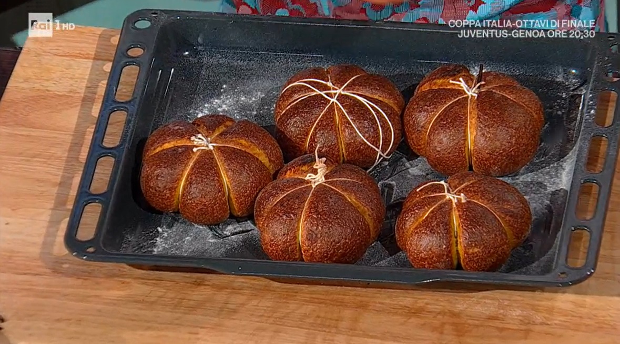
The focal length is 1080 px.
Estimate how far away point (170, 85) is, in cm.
103.7
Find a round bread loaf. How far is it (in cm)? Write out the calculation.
Location: (208, 167)
Opposite edges: (140, 178), (281, 157)
Apparent size = sqrt((281 - 140)^2 + (178 - 157)^2) = 143 px
Actual size: about 12.3 cm
Depth = focal length * actual size / apparent size = 1080 * 12.3 / 143 = 92.9 cm
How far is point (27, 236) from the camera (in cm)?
91.8
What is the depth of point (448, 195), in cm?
88.6
